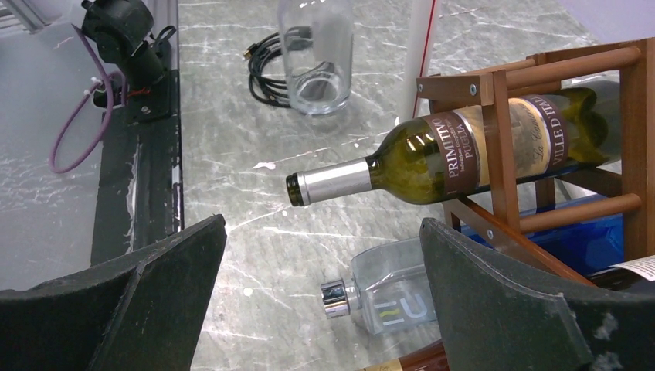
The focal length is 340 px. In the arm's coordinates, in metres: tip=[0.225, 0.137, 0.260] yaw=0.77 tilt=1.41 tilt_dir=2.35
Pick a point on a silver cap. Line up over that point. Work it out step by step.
Silver cap: pixel (333, 289)
Spot straight below the gripper: (343, 305)
Offset right in the image: about -0.009 m
Offset up in the image: about 0.014 m
Image right, in the arm's axes = (cos(yaw), sin(yaw)) = (cos(0.77), sin(0.77)) = (0.718, 0.696)
Image up, in the arm's axes = (-sin(yaw), cos(yaw)) = (-0.696, 0.718)
Move = offset right * image right + offset up * image up = -0.009 * (0.718, 0.696) + 0.014 * (-0.696, 0.718) = (-0.016, 0.004) m
New position = tip + move = (0.225, 0.137) + (-0.016, 0.004) = (0.209, 0.141) m
Length of the move = sqrt((-0.016)^2 + 0.004^2) = 0.016 m
Lined up before the move (within 0.02 m)? 0.016 < 0.02, so yes
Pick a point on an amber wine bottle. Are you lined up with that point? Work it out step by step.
Amber wine bottle: pixel (426, 165)
Spot straight below the gripper: (343, 305)
Offset right in the image: about 0.071 m
Offset up in the image: about 0.085 m
Image right, in the arm's axes = (cos(yaw), sin(yaw)) = (cos(0.77), sin(0.77)) = (0.718, 0.696)
Image up, in the arm's axes = (-sin(yaw), cos(yaw)) = (-0.696, 0.718)
Move = offset right * image right + offset up * image up = 0.071 * (0.718, 0.696) + 0.085 * (-0.696, 0.718) = (-0.008, 0.110) m
New position = tip + move = (0.225, 0.137) + (-0.008, 0.110) = (0.217, 0.247) m
Length of the move = sqrt((-0.008)^2 + 0.110^2) = 0.110 m
Lined up (within 0.02 m)? 0.110 >= 0.02, so no
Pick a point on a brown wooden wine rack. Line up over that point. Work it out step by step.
Brown wooden wine rack: pixel (485, 86)
Spot straight below the gripper: (343, 305)
Offset right in the image: about 0.102 m
Offset up in the image: about 0.105 m
Image right, in the arm's axes = (cos(yaw), sin(yaw)) = (cos(0.77), sin(0.77)) = (0.718, 0.696)
Image up, in the arm's axes = (-sin(yaw), cos(yaw)) = (-0.696, 0.718)
Move = offset right * image right + offset up * image up = 0.102 * (0.718, 0.696) + 0.105 * (-0.696, 0.718) = (0.000, 0.146) m
New position = tip + move = (0.225, 0.137) + (0.000, 0.146) = (0.225, 0.283) m
Length of the move = sqrt(0.000^2 + 0.146^2) = 0.146 m
Lined up before the move (within 0.02 m)? 0.146 >= 0.02, so no
